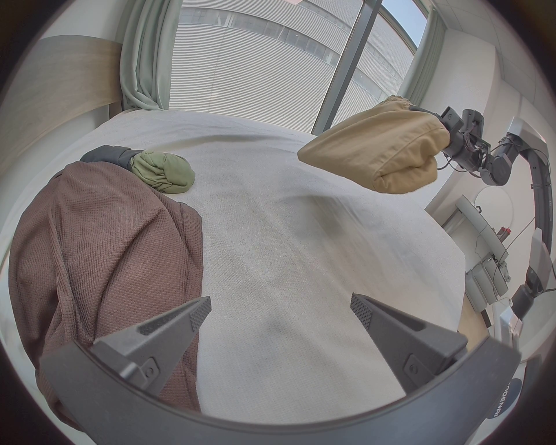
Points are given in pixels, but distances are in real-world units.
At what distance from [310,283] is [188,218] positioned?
0.605 feet

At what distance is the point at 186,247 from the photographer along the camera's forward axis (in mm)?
165

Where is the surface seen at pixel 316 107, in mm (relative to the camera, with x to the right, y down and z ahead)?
(355, -1075, 1164)

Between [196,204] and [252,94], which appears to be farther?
[252,94]

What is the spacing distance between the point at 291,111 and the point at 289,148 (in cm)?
87.1

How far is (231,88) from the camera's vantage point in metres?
0.840

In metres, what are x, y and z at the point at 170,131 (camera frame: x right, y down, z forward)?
(-0.380, -0.325, 0.410)

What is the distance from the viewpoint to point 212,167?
0.310 metres

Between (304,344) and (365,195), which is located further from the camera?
(365,195)

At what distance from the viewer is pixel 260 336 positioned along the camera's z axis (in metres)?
0.126

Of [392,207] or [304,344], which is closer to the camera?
[304,344]

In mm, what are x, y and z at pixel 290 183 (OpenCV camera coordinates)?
(31, -95, 357)

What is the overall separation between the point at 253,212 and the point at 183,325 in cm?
20.2

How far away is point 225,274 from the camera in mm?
164

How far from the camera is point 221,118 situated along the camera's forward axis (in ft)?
2.365

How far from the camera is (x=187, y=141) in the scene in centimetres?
36.2

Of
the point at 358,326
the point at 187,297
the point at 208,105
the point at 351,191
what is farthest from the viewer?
the point at 208,105

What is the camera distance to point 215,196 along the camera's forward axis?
249 millimetres

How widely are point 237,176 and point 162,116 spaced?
2.327 ft

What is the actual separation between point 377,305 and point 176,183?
299 millimetres

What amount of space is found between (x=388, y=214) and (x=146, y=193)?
61.5 centimetres

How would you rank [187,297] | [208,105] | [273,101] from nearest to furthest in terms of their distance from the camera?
[187,297] → [208,105] → [273,101]

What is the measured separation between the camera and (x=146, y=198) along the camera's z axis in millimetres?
157
